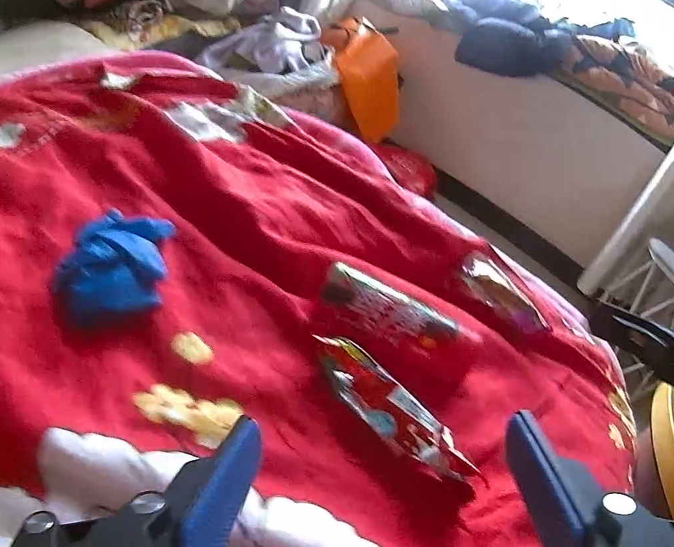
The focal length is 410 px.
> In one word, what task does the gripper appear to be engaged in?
Tidying
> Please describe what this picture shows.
A two-fingered gripper is held above a red patterned cloth on which lie a crumpled blue item and several shiny packages, with piled fabrics and an orange object in the background.
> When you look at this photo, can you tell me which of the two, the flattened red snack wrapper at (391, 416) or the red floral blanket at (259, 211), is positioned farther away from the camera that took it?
The red floral blanket
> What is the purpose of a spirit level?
Checking whether a surface is level
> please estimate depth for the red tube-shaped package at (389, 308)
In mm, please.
211 mm
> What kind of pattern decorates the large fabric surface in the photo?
It bears pale yellow and white floral motifs.
